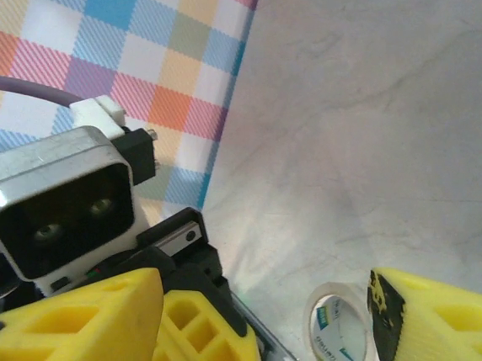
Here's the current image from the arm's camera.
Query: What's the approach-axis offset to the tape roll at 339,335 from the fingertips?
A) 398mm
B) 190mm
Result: B)
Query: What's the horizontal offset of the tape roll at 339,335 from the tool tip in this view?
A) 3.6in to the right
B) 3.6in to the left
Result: A)
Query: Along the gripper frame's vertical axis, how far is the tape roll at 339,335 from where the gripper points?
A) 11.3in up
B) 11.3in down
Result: B)
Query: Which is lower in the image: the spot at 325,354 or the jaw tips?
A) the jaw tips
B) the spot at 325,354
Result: B)
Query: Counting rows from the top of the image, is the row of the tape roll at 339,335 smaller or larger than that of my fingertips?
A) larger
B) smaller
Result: A)
